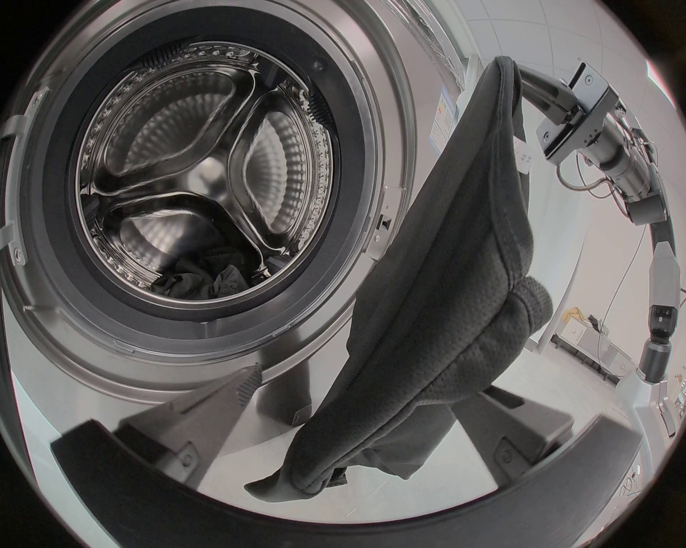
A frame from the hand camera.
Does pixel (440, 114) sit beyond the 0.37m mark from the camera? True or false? False.
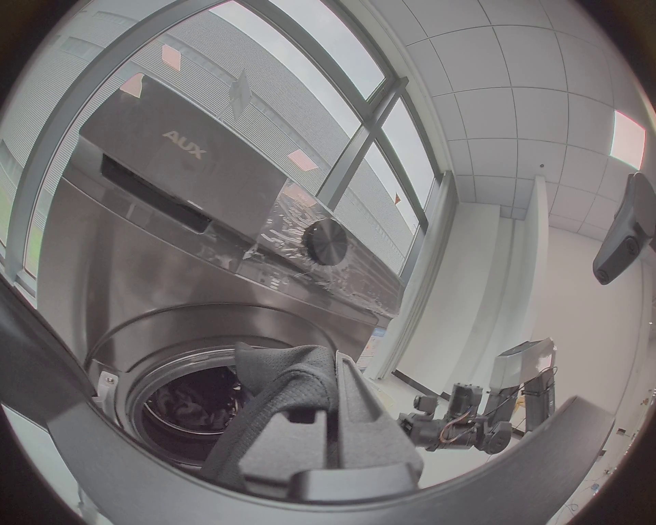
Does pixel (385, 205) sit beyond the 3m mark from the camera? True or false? False.
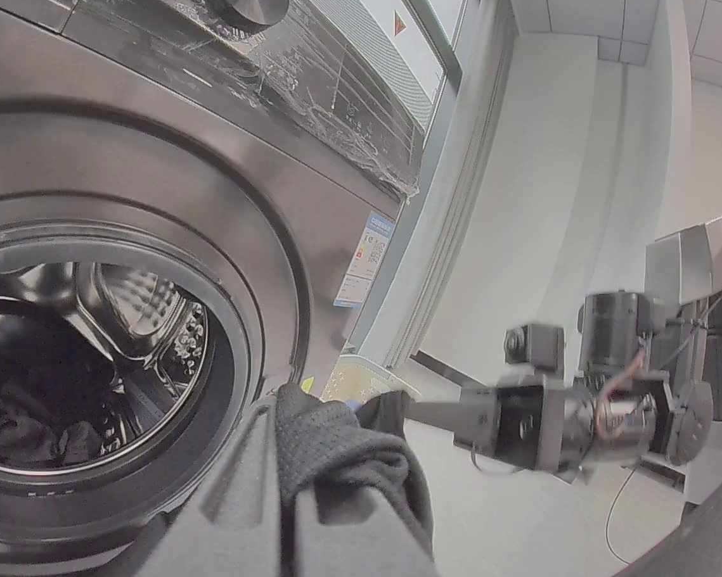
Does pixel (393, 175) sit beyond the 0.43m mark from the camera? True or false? False.
